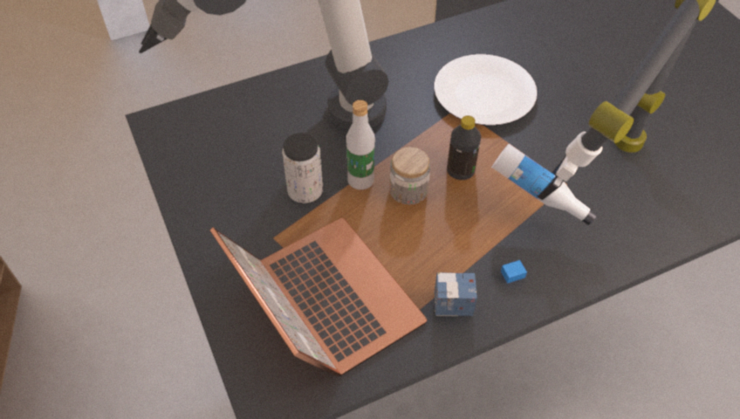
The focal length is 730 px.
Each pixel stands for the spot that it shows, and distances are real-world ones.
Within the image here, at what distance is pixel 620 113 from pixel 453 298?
453 mm

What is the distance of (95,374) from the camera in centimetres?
235.7

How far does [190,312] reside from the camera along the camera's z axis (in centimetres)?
249.9

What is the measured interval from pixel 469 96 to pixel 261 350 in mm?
835

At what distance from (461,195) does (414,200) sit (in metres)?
0.111

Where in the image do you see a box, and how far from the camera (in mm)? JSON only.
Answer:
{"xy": [455, 294], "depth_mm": 1394}

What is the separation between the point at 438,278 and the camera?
1416mm

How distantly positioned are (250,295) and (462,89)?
76.5 cm

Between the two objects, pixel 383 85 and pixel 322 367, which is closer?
pixel 322 367

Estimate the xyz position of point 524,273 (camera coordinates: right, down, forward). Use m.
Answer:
(0.315, 0.131, 1.483)

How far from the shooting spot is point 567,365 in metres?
2.383

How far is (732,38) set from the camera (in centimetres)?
196.9

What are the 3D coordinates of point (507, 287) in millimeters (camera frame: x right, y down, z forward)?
(280, 159, 1483)

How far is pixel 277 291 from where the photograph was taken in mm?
1421

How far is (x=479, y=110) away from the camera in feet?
5.878

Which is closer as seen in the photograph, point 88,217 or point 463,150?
point 463,150

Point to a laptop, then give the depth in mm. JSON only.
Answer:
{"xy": [328, 297], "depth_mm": 1453}

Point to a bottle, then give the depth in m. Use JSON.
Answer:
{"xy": [538, 182], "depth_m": 1.486}

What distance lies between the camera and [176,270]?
2.606 metres

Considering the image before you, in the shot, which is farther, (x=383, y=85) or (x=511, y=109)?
(x=511, y=109)
